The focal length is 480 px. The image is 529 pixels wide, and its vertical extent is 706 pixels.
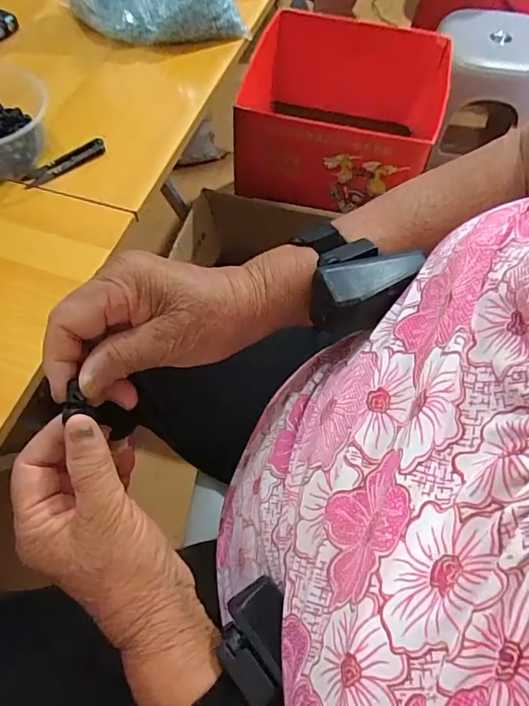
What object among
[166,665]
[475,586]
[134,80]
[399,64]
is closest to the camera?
[475,586]

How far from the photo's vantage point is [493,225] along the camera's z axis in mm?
223

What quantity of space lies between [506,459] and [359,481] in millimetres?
67

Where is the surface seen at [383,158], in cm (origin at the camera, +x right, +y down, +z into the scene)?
(20.6, -33.3, 88.4)

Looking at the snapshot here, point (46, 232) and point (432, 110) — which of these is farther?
point (432, 110)

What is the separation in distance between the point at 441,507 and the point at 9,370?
1.268 ft

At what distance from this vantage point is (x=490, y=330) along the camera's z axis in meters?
0.19

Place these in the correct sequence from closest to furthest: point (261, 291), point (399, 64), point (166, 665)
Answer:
1. point (166, 665)
2. point (261, 291)
3. point (399, 64)

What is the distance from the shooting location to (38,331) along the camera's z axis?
44.8 cm

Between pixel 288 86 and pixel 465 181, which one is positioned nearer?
pixel 465 181

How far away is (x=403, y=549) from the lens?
0.17 m

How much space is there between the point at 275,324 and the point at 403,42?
3.228 feet

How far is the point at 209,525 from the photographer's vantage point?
23.68 inches

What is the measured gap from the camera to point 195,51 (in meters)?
0.70

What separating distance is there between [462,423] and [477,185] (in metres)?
0.18

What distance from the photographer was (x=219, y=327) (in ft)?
0.88

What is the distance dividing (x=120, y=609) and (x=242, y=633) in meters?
0.06

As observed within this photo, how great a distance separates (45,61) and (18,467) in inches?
24.92

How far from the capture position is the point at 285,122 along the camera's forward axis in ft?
2.86

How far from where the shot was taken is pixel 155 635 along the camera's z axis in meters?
0.22

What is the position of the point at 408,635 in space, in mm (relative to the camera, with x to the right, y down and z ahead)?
(46, 91, 146)

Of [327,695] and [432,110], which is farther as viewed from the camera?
[432,110]

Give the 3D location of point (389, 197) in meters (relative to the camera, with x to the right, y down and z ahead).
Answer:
(0.078, -0.095, 0.314)
